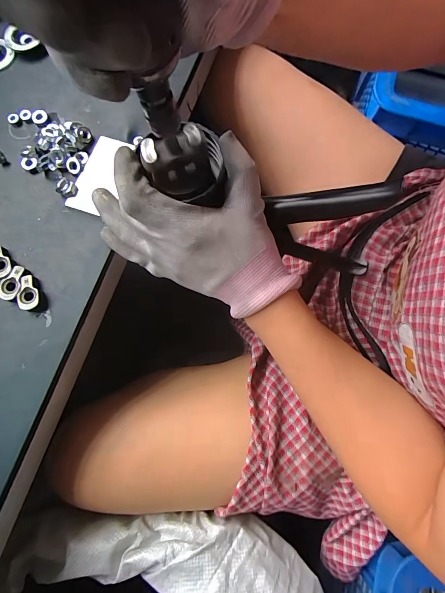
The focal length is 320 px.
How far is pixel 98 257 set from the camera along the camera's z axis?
26.8 cm

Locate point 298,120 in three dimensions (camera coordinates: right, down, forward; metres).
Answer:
(0.088, -0.203, 0.368)

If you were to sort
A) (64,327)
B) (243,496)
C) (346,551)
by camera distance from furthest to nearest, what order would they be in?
(346,551) → (243,496) → (64,327)

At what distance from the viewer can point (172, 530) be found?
0.305 m

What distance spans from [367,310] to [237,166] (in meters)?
0.189

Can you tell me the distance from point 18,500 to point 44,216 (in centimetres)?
23.9

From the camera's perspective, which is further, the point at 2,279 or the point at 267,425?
the point at 267,425

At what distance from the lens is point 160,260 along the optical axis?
0.792ft

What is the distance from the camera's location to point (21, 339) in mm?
253

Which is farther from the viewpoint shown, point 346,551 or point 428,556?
point 346,551

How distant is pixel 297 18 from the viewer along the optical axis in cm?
18.5

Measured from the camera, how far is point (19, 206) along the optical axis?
28.1 cm

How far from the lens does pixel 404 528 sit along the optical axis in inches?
8.75

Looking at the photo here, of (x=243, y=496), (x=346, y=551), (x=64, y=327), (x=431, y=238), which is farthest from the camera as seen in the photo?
(x=346, y=551)

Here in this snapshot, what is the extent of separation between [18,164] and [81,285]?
134mm

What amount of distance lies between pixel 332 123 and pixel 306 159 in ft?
0.154

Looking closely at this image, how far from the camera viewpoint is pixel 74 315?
25.6 centimetres

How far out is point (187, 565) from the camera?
0.908 feet

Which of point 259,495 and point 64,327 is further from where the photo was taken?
point 259,495

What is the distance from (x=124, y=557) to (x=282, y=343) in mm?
242

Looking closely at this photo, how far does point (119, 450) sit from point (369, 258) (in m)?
0.294

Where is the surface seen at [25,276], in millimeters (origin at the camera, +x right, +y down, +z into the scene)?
(-159, -17, 259)

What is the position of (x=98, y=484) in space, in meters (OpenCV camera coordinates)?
(-0.109, 0.165, 0.280)
